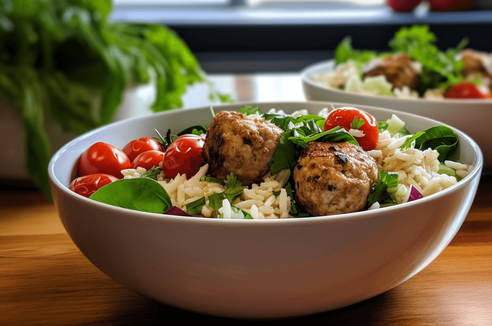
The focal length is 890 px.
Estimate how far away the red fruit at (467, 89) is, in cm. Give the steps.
Edges: (445, 92), (490, 92)
Real size ≈ 3.0 cm
Size in the image = 490 - 445 = 45 px
Distance from the camera = focal length · real size / size in the image = 890 · 3.0 / 45 = 59.3 cm
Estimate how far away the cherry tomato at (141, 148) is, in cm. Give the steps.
Edges: (125, 153), (160, 142)
Real size ≈ 1.9 cm
Size in the image = √((160 - 125)² + (153 - 142)²) = 37 px
Distance from the camera = focal length · real size / size in the image = 890 · 1.9 / 37 = 45.7 cm
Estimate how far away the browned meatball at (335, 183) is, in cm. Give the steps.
Edges: (293, 178), (377, 178)
Real size ≈ 3.7 cm
Size in the image = 377 - 293 = 84 px
Distance from the camera = focal length · real size / size in the image = 890 · 3.7 / 84 = 39.2 cm
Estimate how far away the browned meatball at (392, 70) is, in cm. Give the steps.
Edges: (364, 65), (416, 83)
Real size ≈ 3.8 cm
Size in the image = √((416 - 364)² + (83 - 65)²) = 55 px
Distance from the camera = focal length · real size / size in the image = 890 · 3.8 / 55 = 61.5 cm
